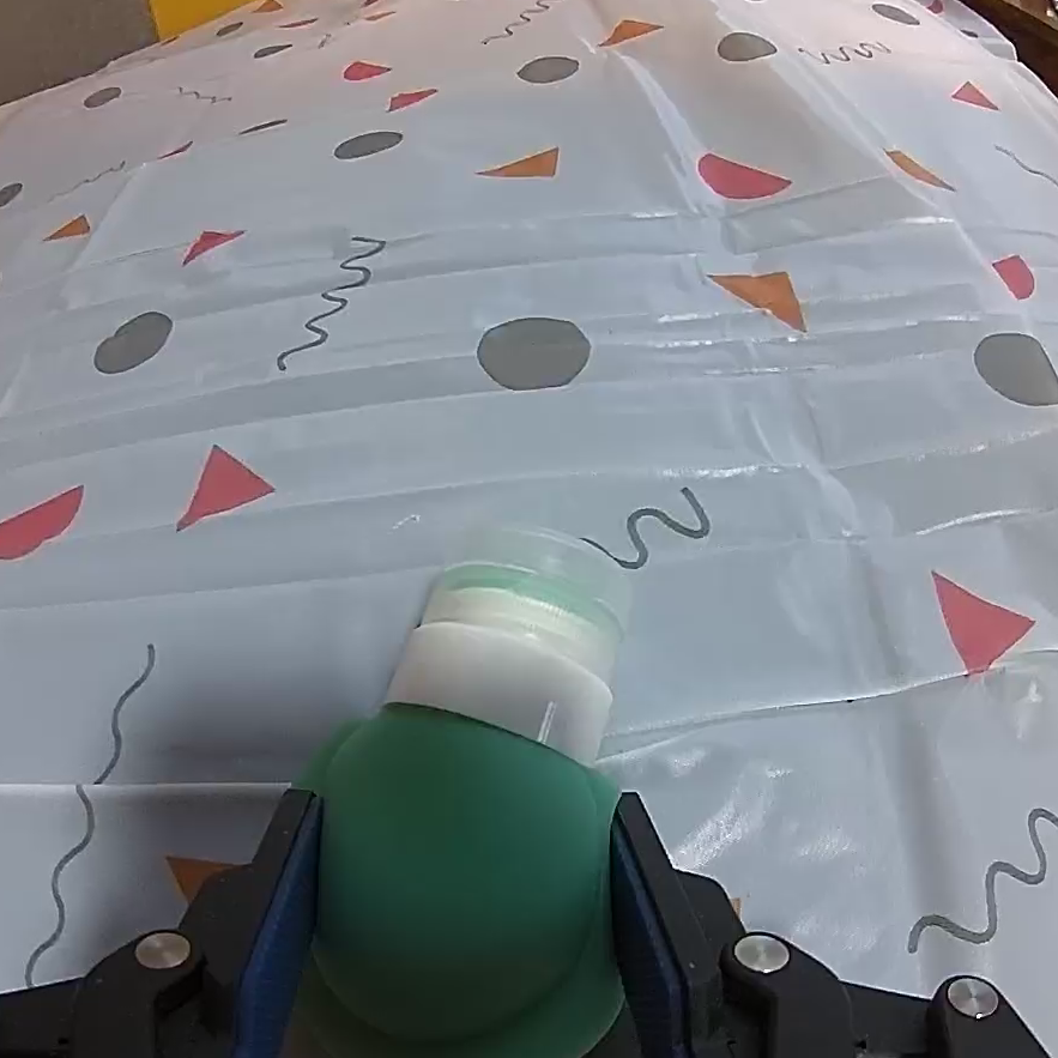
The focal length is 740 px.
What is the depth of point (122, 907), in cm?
13.3
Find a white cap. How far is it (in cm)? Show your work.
Position in the image: (520, 632)
Edges: (427, 602), (614, 662)
Size in pixels = sqrt((614 - 427)**2 + (662 - 602)**2) = 196 px
True size ~ 3.3 cm
Distance from the camera = focal length * true size / size in pixels = 740 * 3.3 / 196 = 12.5 cm
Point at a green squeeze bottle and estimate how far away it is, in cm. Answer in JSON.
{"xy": [460, 973], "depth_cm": 9.2}
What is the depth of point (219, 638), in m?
0.16
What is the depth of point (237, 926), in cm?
8.3
